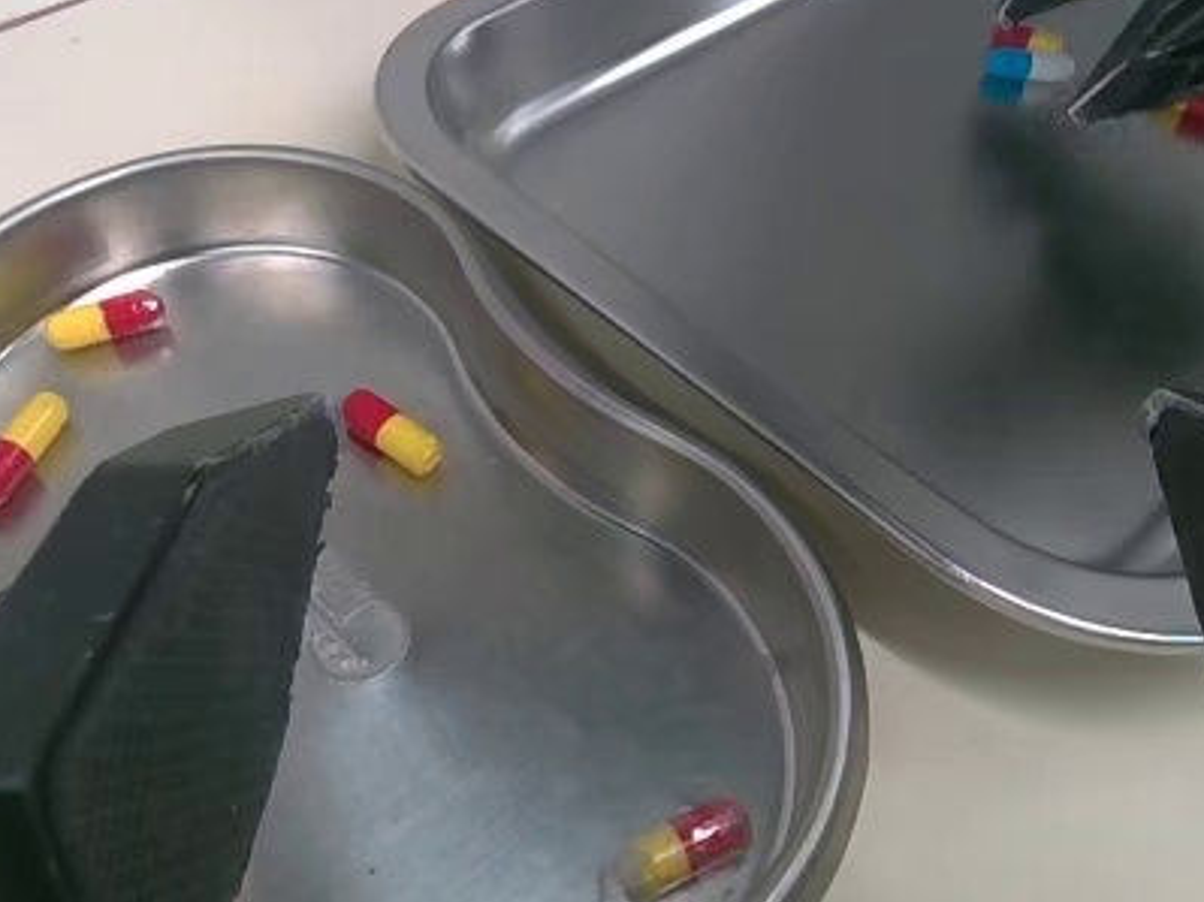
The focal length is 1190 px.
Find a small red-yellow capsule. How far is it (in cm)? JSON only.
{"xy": [128, 315], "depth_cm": 21.9}
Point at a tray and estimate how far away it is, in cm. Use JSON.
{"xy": [716, 119], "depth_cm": 28.4}
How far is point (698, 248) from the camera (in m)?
0.250
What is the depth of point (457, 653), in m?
0.182
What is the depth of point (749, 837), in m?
0.160
